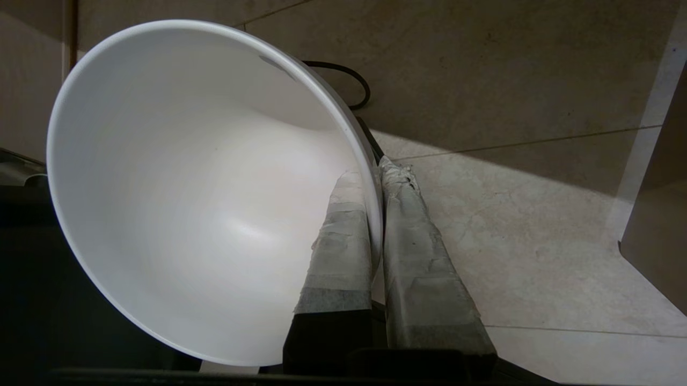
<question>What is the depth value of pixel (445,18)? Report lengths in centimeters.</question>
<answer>I'd say 59.6 cm.</answer>
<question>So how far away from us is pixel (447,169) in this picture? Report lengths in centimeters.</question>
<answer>It's 63.9 cm away.</answer>
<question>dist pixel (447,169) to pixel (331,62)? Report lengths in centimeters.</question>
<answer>Straight line: 30.8 cm.</answer>
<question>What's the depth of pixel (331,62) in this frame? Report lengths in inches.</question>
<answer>Close to 27.0 in.</answer>
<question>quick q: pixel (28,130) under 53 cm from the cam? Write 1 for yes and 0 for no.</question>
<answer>0</answer>
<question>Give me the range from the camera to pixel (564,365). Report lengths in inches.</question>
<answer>24.4 in.</answer>
